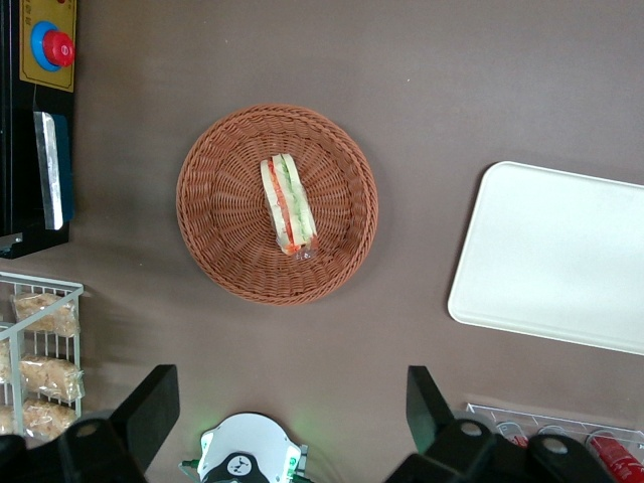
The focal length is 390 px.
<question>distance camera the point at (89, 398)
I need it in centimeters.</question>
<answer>73.5 cm</answer>
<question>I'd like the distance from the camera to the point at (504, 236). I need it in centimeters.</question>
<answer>60.8 cm</answer>
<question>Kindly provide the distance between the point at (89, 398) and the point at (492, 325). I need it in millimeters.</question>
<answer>747 mm</answer>
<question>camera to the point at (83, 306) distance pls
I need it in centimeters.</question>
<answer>68.5 cm</answer>
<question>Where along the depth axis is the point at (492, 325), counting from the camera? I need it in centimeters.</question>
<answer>64.4 cm</answer>
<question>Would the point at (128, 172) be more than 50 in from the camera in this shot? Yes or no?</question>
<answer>no</answer>
